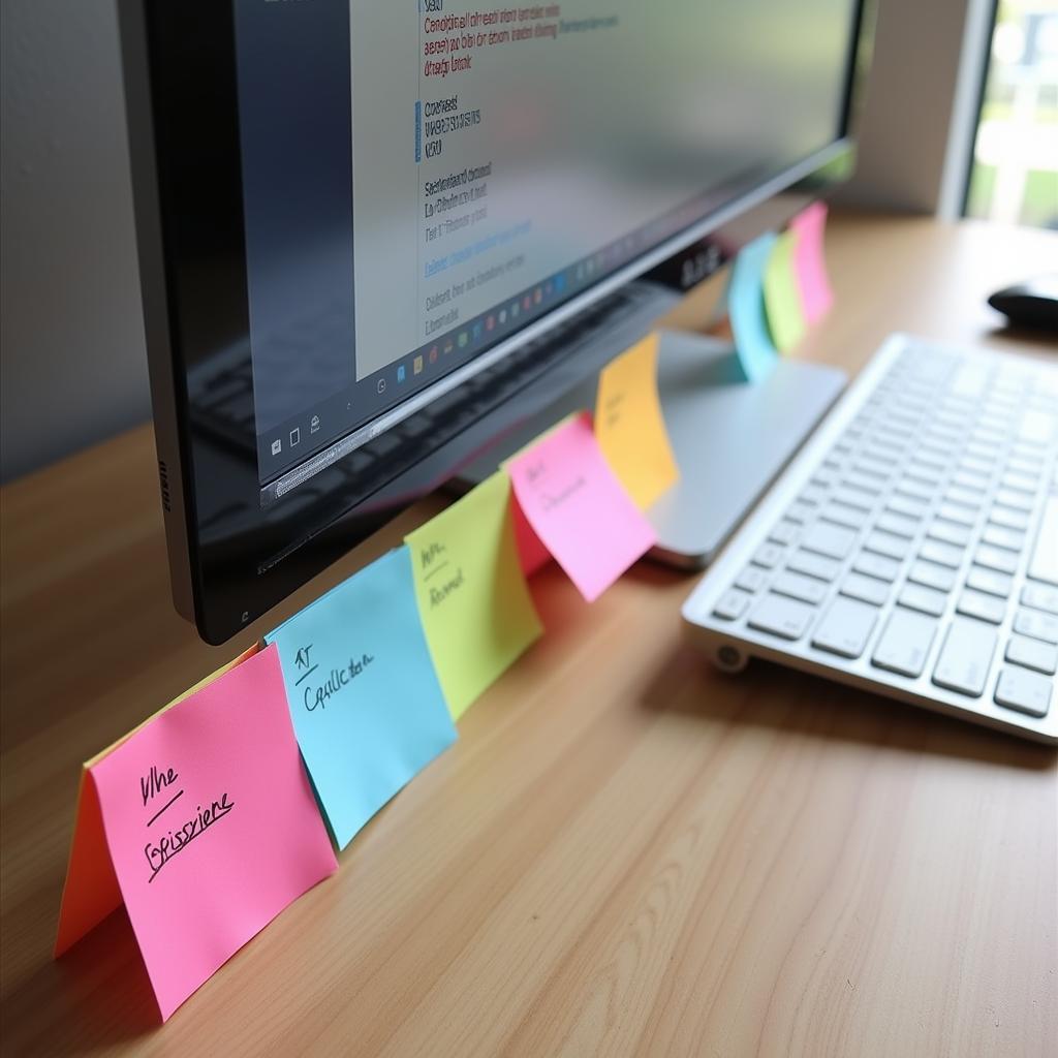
The camera sees the yellow sticky note @ column 472, row 591 at a depth of 22 in.
The folded sticky note @ column 203, row 828 sits 18 in from the camera.
The blue sticky note @ column 362, row 691 and the folded sticky note @ column 203, row 828 sit about 3 in from each other.
